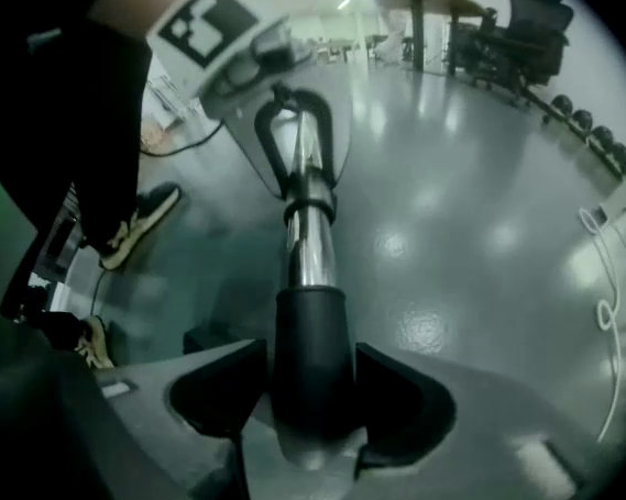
What's the distance to the wand at (308, 251) from the camera position, in m? Return JSON.
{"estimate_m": 0.106}
Could you check if point (201, 339) is closer to the camera than 0.064 m? Return JSON.
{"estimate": false}
Is the gap between the camera and point (430, 125) smaller than 0.2 m? Return JSON.
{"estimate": false}
